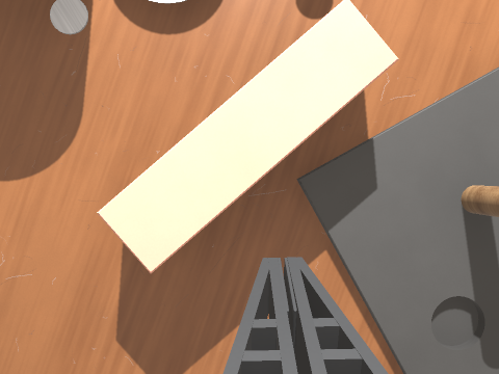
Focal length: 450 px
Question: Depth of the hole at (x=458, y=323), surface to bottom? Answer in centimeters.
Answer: ~0.7 cm

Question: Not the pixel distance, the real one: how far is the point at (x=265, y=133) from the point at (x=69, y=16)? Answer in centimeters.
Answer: ~14.7 cm

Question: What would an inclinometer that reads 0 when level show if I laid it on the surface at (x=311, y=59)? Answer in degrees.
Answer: ~0°

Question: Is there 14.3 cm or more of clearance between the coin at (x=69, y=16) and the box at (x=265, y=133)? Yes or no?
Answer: No

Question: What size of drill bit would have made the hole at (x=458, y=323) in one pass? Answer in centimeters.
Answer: ~3.3 cm

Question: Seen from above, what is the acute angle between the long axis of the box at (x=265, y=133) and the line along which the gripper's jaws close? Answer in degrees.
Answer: ~40°

